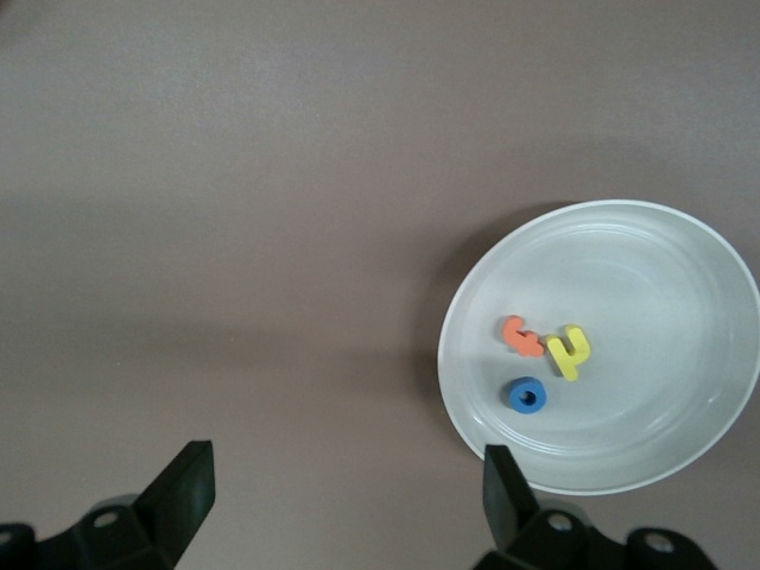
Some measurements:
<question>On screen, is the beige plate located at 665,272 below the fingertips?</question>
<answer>No</answer>
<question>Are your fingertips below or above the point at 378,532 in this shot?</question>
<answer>Above</answer>
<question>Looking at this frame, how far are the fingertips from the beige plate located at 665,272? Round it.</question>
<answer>About 9 in</answer>
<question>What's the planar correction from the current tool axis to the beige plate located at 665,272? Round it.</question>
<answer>7 in to the right / 2 in up</answer>
